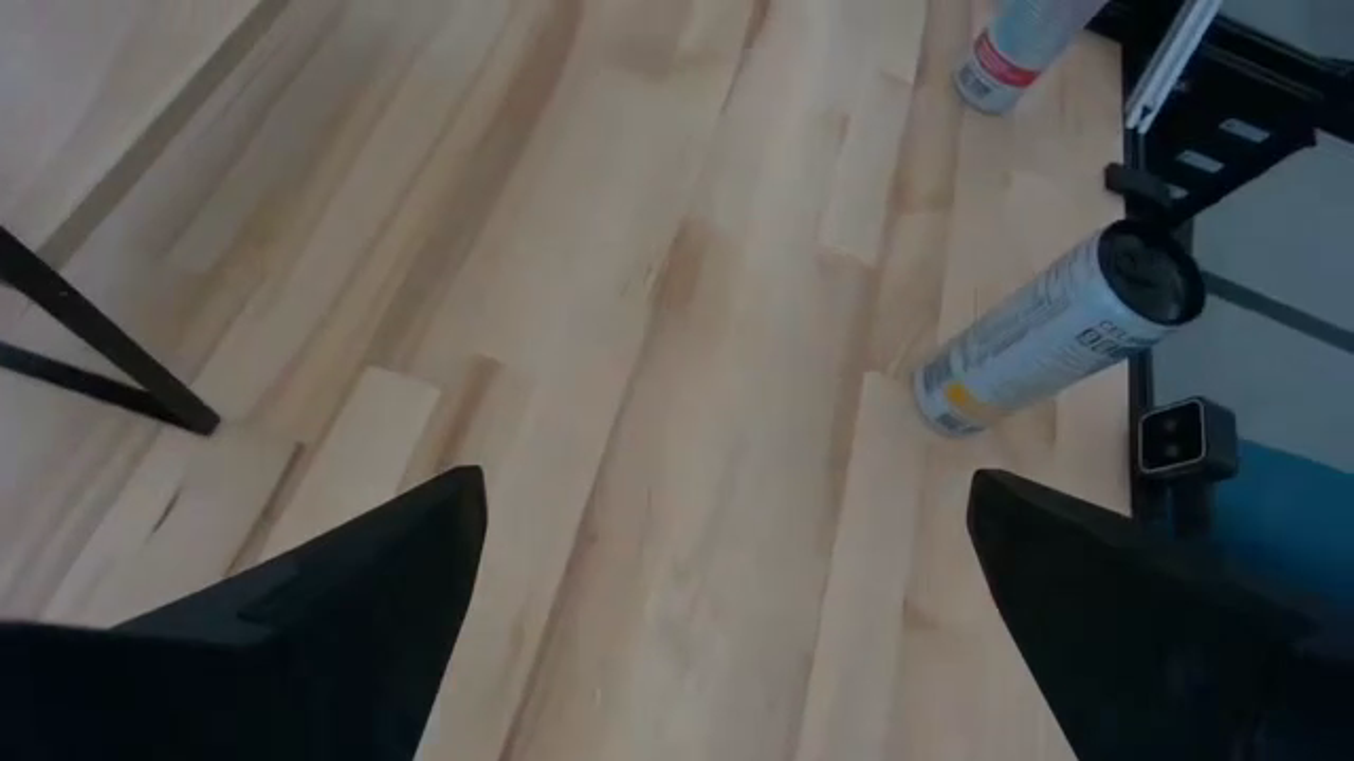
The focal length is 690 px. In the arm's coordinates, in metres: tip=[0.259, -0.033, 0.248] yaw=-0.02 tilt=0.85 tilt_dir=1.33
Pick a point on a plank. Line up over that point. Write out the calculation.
Plank: pixel (172, 535)
Going straight down, the gripper lands at: (573, 659)
Offset right in the picture ≈ -0.189 m
Offset up in the picture ≈ 0.048 m
Picture right, in the arm's axes = (cos(yaw), sin(yaw)) = (cos(-0.02), sin(-0.02)) = (1.000, -0.020)
Picture up, in the arm's axes = (-sin(yaw), cos(yaw)) = (0.020, 1.000)
Move = offset right * picture right + offset up * picture up = -0.189 * (1.000, -0.020) + 0.048 * (0.020, 1.000) = (-0.188, 0.052) m
Target = tip + move = (0.259, -0.033) + (-0.188, 0.052) = (0.071, 0.019) m
Length of the move = sqrt((-0.188)^2 + 0.052^2) = 0.195 m
Lined up before moving (within 0.02 m)? 0.195 >= 0.02, so no
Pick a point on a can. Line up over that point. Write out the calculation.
Can: pixel (1115, 294)
Going straight down, the gripper lands at: (573, 659)
Offset right in the picture ≈ 0.204 m
Offset up in the picture ≈ 0.137 m
Picture right, in the arm's axes = (cos(yaw), sin(yaw)) = (cos(-0.02), sin(-0.02)) = (1.000, -0.020)
Picture up, in the arm's axes = (-sin(yaw), cos(yaw)) = (0.020, 1.000)
Move = offset right * picture right + offset up * picture up = 0.204 * (1.000, -0.020) + 0.137 * (0.020, 1.000) = (0.207, 0.133) m
Target = tip + move = (0.259, -0.033) + (0.207, 0.133) = (0.466, 0.100) m
Length of the move = sqrt(0.207^2 + 0.133^2) = 0.246 m
Lined up before moving (within 0.02 m)? 0.246 >= 0.02, so no
